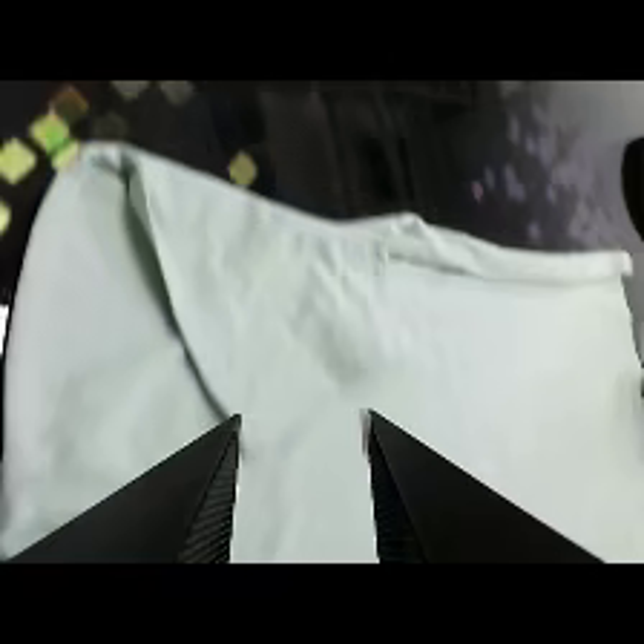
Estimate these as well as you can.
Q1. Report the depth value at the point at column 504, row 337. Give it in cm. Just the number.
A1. 52.0

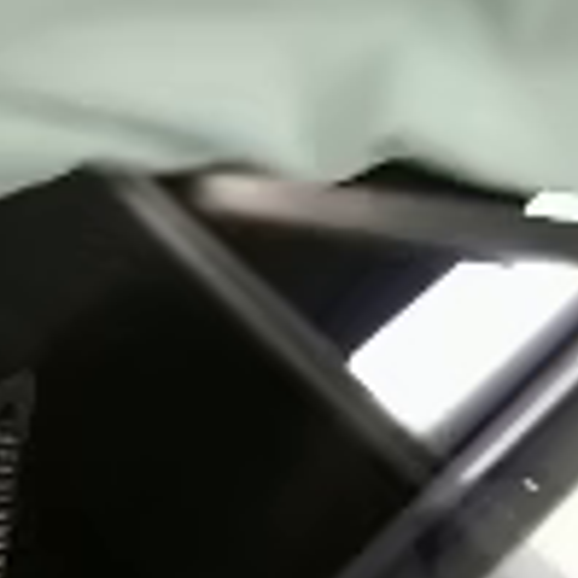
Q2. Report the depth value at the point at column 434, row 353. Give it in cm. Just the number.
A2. 37.3

